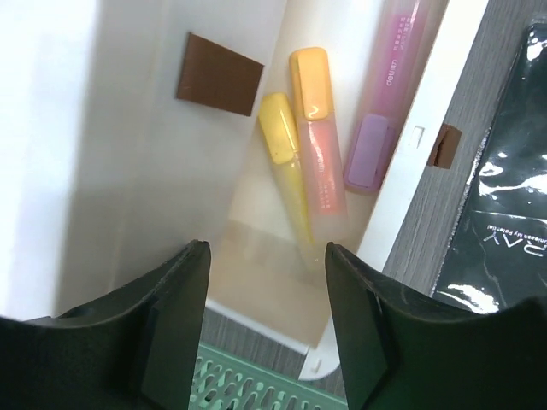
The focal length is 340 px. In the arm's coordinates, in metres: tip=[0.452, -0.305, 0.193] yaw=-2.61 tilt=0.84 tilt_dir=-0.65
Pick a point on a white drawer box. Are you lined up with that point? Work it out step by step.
White drawer box: at (120, 172)
Where the gripper would land if lowered straight down: (313, 221)
Error right in the image: about -0.017 m
Error up in the image: about 0.033 m
Image right, in the arm's axes = (cos(yaw), sin(yaw)) = (cos(-2.61), sin(-2.61)) = (-0.862, -0.507)
Image up, in the arm's axes = (-sin(yaw), cos(yaw)) = (0.507, -0.862)
Move = error right * image right + error up * image up = -0.017 * (-0.862, -0.507) + 0.033 * (0.507, -0.862) = (0.031, -0.020) m
New position = tip + move = (0.452, -0.305) + (0.031, -0.020) = (0.483, -0.325) m
Distance to move = sqrt(0.031^2 + (-0.020)^2) = 0.037 m
Lined up (within 0.02 m)? 0.037 >= 0.02, so no
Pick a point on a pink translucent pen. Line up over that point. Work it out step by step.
Pink translucent pen: at (394, 57)
Where the gripper would land if lowered straight down: (313, 221)
Error right in the image: about 0.047 m
Error up in the image: about 0.095 m
Image right, in the arm's axes = (cos(yaw), sin(yaw)) = (cos(-2.61), sin(-2.61)) = (-0.862, -0.507)
Image up, in the arm's axes = (-sin(yaw), cos(yaw)) = (0.507, -0.862)
Move = error right * image right + error up * image up = 0.047 * (-0.862, -0.507) + 0.095 * (0.507, -0.862) = (0.008, -0.106) m
New position = tip + move = (0.452, -0.305) + (0.008, -0.106) = (0.460, -0.411) m
Distance to move = sqrt(0.008^2 + (-0.106)^2) = 0.106 m
Lined up before moving (within 0.02 m)? 0.106 >= 0.02, so no
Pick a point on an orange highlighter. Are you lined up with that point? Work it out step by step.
Orange highlighter: at (314, 104)
Where the gripper would land if lowered straight down: (313, 221)
Error right in the image: about 0.002 m
Error up in the image: about 0.072 m
Image right, in the arm's axes = (cos(yaw), sin(yaw)) = (cos(-2.61), sin(-2.61)) = (-0.862, -0.507)
Image up, in the arm's axes = (-sin(yaw), cos(yaw)) = (0.507, -0.862)
Move = error right * image right + error up * image up = 0.002 * (-0.862, -0.507) + 0.072 * (0.507, -0.862) = (0.035, -0.063) m
New position = tip + move = (0.452, -0.305) + (0.035, -0.063) = (0.487, -0.368) m
Distance to move = sqrt(0.035^2 + (-0.063)^2) = 0.072 m
Lined up (within 0.02 m)? 0.072 >= 0.02, so no
